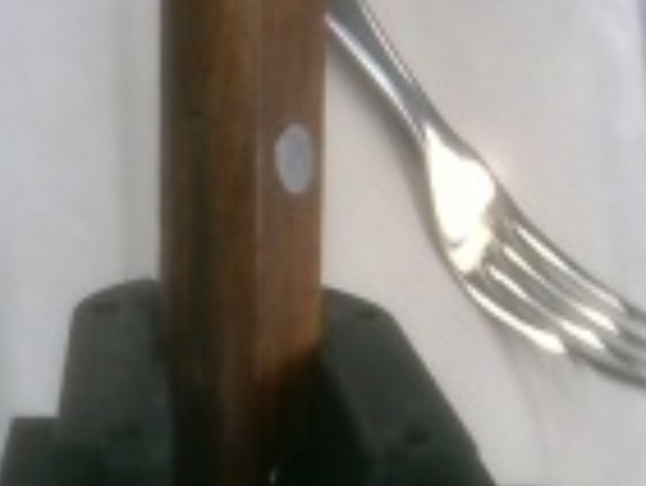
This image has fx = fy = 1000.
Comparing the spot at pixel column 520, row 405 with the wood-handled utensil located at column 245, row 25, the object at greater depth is the spot at pixel column 520, row 405.
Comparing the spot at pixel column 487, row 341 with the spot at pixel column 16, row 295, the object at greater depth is the spot at pixel column 487, row 341.
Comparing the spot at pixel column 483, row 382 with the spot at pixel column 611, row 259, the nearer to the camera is the spot at pixel column 483, row 382.
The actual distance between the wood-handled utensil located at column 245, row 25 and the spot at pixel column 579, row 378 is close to 0.17 meters.
